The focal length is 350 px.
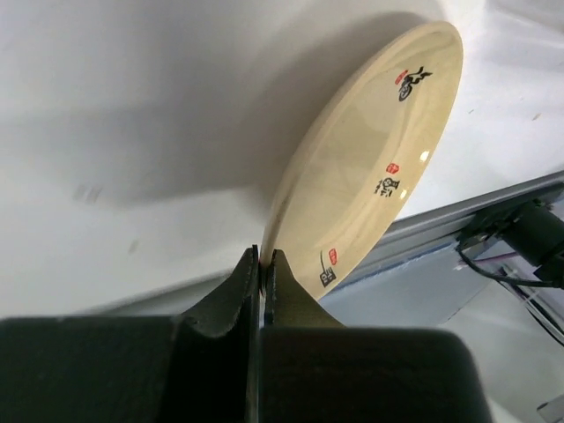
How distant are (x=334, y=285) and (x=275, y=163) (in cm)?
9.2

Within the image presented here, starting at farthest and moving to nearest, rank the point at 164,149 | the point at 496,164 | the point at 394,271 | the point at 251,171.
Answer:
the point at 394,271, the point at 496,164, the point at 251,171, the point at 164,149

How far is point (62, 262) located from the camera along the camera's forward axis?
5.94 inches

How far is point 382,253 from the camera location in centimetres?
33.0

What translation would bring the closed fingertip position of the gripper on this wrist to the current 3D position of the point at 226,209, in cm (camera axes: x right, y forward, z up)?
(-2.2, 3.0, 2.0)

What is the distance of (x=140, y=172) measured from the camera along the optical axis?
139 millimetres

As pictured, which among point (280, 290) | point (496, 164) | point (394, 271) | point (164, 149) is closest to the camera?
point (280, 290)

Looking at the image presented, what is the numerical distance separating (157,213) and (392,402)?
0.146 meters

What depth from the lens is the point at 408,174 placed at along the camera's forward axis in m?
0.225

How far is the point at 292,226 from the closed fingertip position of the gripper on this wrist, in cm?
3.8

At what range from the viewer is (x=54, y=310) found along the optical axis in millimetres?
170

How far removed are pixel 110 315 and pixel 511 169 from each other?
382 mm

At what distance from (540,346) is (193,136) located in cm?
99.2

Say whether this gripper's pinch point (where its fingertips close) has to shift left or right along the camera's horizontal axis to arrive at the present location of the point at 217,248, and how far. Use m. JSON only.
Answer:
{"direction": "left", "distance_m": 0.031}

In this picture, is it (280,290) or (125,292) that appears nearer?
(280,290)

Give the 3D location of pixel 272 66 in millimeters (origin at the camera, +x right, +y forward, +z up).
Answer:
(-3, 134, 57)

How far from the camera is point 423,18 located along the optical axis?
6.02 inches

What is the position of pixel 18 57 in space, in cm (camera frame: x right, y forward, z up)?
(-7.2, 9.4, 4.3)

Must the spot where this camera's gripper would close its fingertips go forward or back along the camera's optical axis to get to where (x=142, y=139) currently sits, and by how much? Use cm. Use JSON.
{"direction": "back", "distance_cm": 2.0}

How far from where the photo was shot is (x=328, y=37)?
0.448 feet

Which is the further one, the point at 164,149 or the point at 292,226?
the point at 292,226

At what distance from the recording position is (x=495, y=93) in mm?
230

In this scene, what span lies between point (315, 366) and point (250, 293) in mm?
65

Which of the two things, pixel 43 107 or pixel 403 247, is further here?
pixel 403 247

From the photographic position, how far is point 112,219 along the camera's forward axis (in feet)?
0.486

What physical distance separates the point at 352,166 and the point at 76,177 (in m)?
0.141

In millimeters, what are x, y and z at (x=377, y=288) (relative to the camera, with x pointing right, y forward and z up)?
(113, 401, -87)
